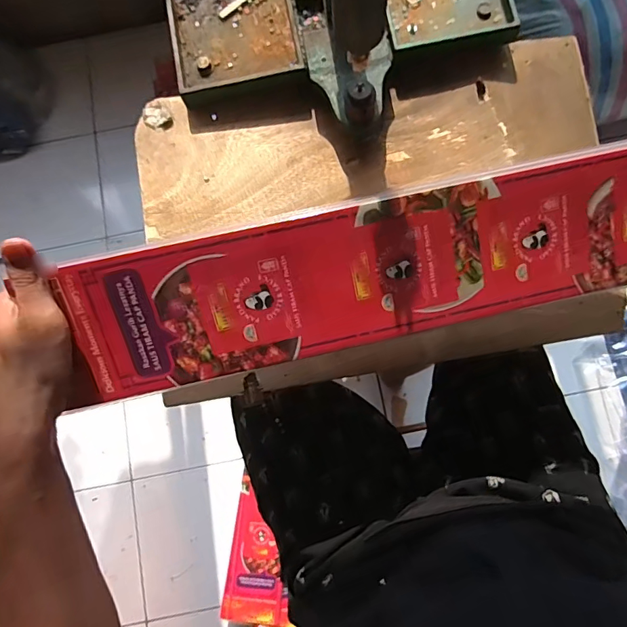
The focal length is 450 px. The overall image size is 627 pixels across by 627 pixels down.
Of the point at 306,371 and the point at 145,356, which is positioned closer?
the point at 145,356

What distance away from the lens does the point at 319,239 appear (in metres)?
0.343

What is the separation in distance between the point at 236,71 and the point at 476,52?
256 millimetres

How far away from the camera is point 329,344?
0.361 meters

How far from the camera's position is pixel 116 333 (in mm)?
353

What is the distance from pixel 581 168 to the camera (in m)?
0.336

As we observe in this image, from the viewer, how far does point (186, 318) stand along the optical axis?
352 millimetres

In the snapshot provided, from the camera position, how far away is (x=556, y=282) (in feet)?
1.178

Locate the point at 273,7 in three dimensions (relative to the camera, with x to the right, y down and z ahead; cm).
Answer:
(-4.2, -33.3, 51.2)

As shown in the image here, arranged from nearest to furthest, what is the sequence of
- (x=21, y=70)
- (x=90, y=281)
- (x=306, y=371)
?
(x=90, y=281), (x=306, y=371), (x=21, y=70)

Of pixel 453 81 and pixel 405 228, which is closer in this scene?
pixel 405 228

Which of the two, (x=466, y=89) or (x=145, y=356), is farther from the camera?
(x=466, y=89)

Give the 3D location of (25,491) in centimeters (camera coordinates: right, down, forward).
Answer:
(-18.5, 11.6, 30.2)

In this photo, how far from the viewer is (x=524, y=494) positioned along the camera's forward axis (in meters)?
0.453

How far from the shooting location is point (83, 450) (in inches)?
46.83

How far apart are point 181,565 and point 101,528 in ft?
0.719

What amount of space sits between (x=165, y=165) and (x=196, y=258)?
0.677 ft

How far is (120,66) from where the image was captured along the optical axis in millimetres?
1397

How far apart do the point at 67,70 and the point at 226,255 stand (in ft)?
4.590

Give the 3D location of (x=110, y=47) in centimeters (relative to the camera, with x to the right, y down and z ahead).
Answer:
(-58.9, -77.4, 139.5)

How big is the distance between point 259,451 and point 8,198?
4.199ft

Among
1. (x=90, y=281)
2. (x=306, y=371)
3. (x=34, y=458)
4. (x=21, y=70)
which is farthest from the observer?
(x=21, y=70)

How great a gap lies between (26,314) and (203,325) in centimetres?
11.5
